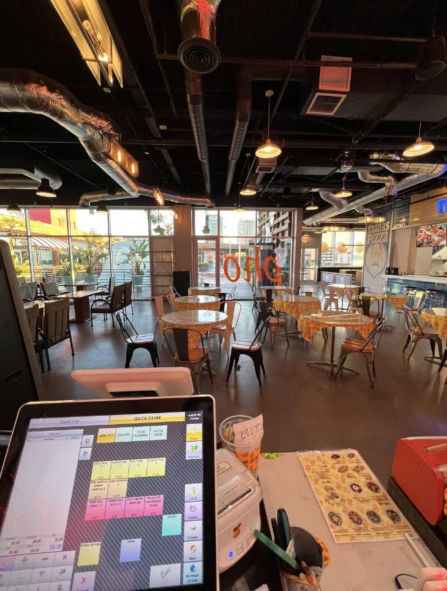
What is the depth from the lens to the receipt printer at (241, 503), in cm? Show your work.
Edges: (223, 448), (225, 571)
Real size across the line of sight: about 29.8 cm
Size in the image = sqrt((225 - 223)^2 + (571 - 448)^2) = 123 px
Focal length: about 260 px
Depth = focal length * real size / size in the image = 260 * 29.8 / 123 = 63.0 cm
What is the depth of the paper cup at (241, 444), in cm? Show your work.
Edges: (255, 416), (255, 475)
Real size across the line of sight: about 18.8 cm
Size in the image = 475 - 416 = 59 px
Depth = focal length * real size / size in the image = 260 * 18.8 / 59 = 82.8 cm
